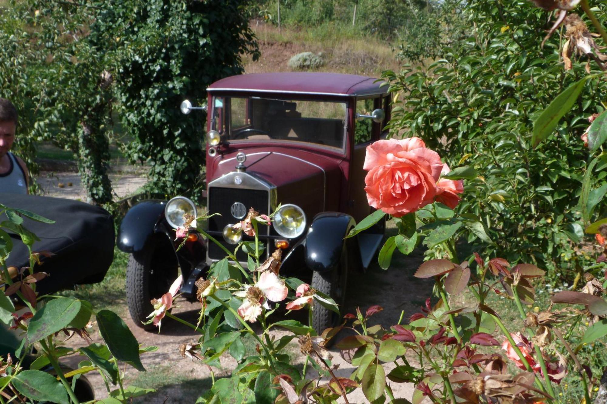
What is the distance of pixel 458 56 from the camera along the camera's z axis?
3910 millimetres

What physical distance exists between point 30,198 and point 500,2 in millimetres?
3092

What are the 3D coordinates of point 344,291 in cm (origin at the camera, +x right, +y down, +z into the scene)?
(31, 68, 416)

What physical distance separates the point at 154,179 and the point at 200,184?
66cm

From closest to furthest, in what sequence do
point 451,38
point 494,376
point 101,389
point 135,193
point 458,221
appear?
point 494,376 < point 458,221 < point 101,389 < point 135,193 < point 451,38

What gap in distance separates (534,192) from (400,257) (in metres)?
2.81

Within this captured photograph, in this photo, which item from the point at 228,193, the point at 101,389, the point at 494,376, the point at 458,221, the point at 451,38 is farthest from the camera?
the point at 451,38

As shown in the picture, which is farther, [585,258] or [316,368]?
[585,258]

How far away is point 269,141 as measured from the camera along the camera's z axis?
4727mm

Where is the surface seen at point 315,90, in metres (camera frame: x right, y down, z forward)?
(0.10, -0.92, 4.48)

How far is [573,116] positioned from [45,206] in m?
3.01

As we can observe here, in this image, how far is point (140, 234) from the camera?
4062 mm

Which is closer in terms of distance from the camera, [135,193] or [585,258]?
[585,258]

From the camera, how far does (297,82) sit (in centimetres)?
464

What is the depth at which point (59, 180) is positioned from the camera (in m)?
9.53

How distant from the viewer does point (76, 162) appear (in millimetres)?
9945

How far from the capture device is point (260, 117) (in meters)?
4.76

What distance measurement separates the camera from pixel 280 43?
67.5 ft

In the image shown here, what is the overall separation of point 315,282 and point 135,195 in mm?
4583

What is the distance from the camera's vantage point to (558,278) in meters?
4.46

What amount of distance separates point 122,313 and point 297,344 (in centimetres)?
165

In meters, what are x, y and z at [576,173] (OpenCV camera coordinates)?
(1.64, -0.17, 3.26)

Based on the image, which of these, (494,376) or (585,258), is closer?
(494,376)
